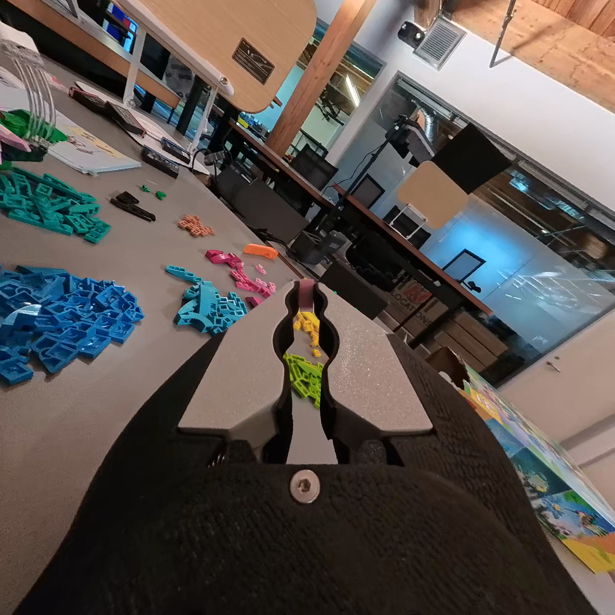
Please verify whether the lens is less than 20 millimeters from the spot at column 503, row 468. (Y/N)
N
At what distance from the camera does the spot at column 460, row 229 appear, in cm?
337.6 centimeters
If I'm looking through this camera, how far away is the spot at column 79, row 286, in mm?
166 millimeters
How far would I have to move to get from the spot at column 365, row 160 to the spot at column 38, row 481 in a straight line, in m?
4.317 meters
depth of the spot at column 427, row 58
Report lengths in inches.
122.6 inches
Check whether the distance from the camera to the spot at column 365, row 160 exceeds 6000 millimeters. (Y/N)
N
